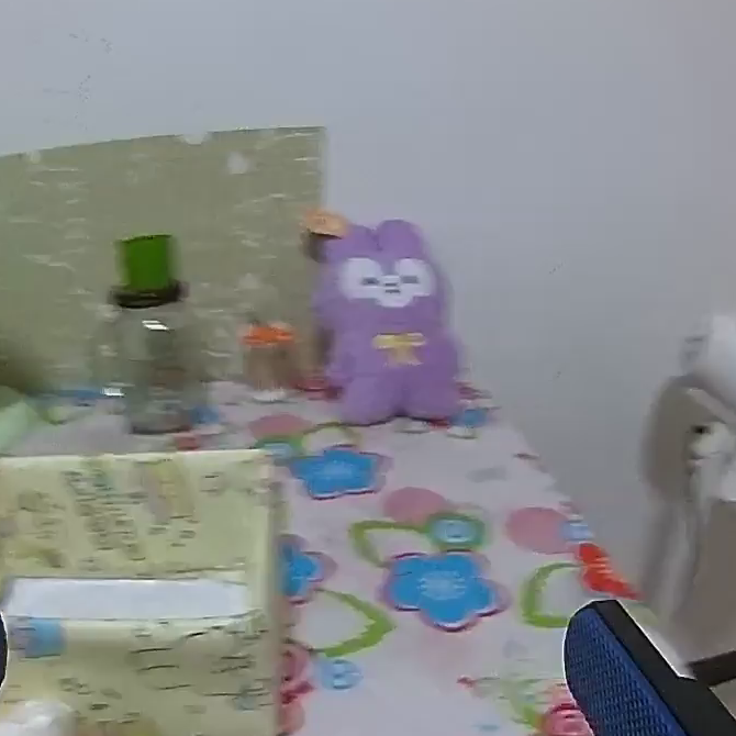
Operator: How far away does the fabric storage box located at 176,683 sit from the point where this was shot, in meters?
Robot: 0.280 m from the camera.
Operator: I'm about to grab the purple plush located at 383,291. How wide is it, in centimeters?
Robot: 11.6 cm wide.
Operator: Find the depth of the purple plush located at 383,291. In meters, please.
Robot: Approximately 0.652 m.
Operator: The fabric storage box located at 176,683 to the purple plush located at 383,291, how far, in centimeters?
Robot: Roughly 46.5 cm.
